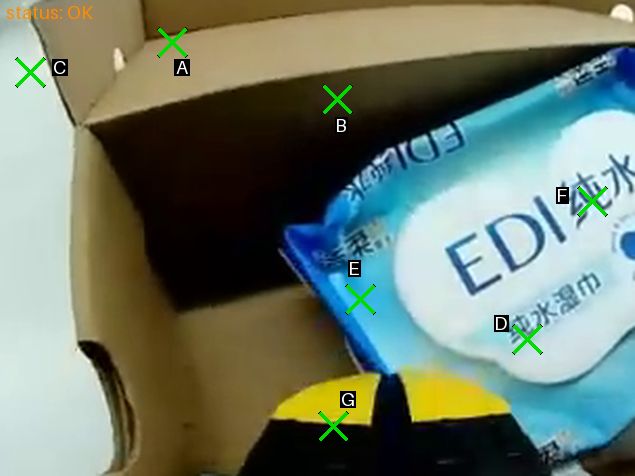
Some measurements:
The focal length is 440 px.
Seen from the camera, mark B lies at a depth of 12.9 cm.
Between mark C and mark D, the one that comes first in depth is mark D.
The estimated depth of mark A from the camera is 20.9 cm.
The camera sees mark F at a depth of 12.1 cm.
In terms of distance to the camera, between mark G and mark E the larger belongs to mark E.
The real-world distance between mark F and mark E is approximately 8.0 cm.
